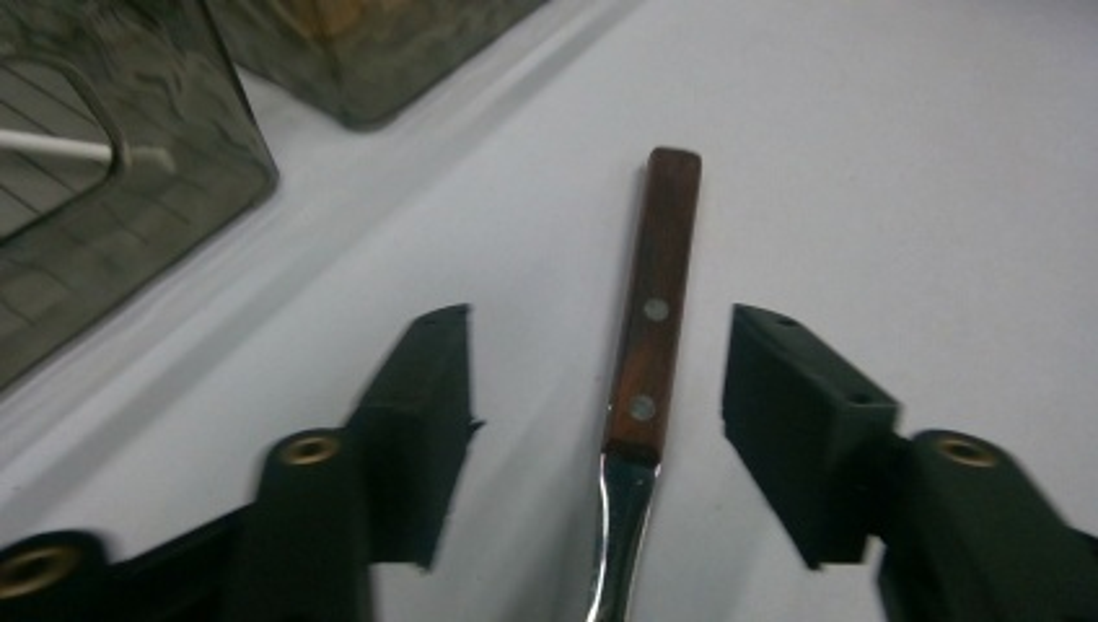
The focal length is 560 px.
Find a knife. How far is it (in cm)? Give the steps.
Pixel: (630, 444)
Opposite edges: (614, 382), (668, 390)
Size in pixels = √((668 − 614)² + (390 − 382)²) = 55 px
Physical size ≈ 1.2 cm
Distance from the camera = focal length × physical size / size in pixels = 560 × 1.2 / 55 = 12.2 cm
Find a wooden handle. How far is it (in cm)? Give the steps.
Pixel: (661, 252)
Opposite edges: (627, 301), (678, 308)
Size in pixels = √((678 − 627)² + (308 − 301)²) = 51 px
Physical size ≈ 1.3 cm
Distance from the camera = focal length × physical size / size in pixels = 560 × 1.3 / 51 = 14.3 cm
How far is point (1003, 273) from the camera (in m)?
0.17
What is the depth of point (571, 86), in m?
0.20
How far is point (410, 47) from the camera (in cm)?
17.3
